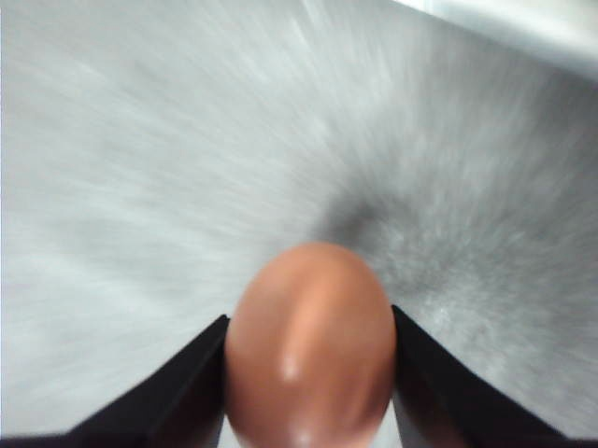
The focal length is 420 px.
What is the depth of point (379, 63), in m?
0.15
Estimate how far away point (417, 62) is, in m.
0.14
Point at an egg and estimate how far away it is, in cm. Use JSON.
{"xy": [310, 343], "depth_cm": 8.2}
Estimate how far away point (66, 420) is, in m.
0.17
